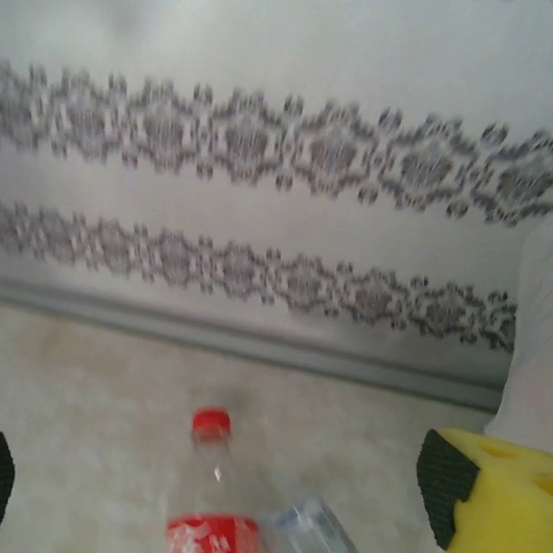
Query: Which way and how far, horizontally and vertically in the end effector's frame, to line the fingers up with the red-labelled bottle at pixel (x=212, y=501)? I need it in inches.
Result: Go 0.1 inches to the left and 9.1 inches down.
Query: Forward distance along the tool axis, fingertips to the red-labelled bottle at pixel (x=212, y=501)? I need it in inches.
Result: Close to 6.7 inches.
